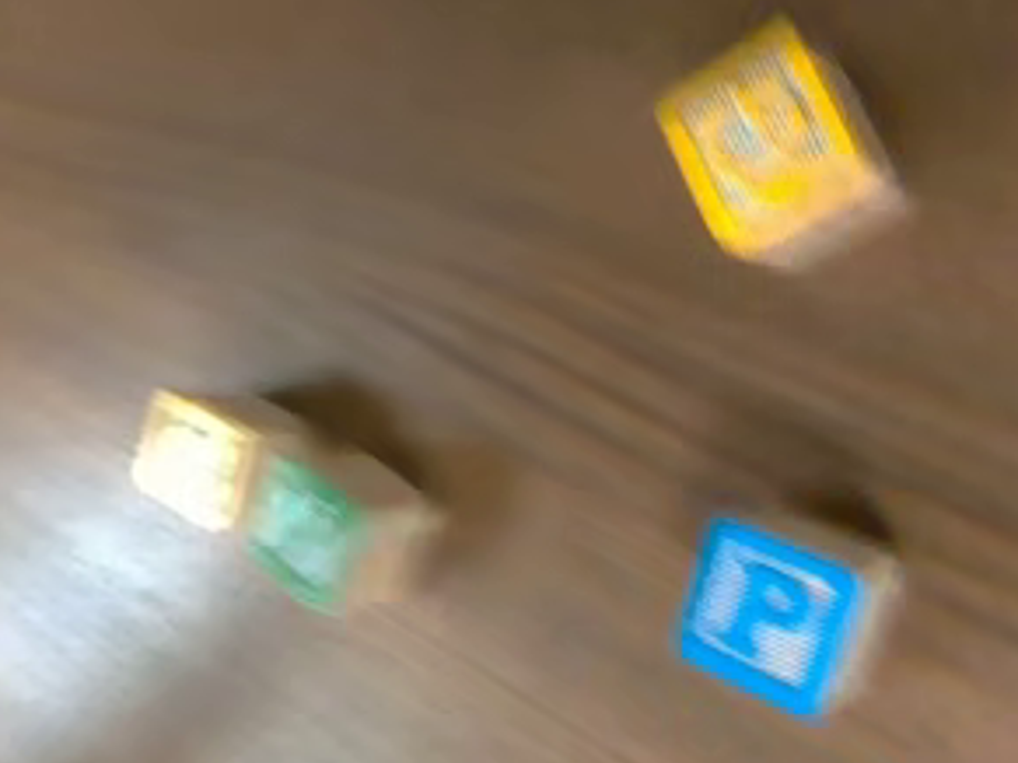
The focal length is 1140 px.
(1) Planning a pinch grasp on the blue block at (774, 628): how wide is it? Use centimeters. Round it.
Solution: Roughly 3 cm.
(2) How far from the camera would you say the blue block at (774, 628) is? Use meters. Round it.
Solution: Roughly 0.21 m.
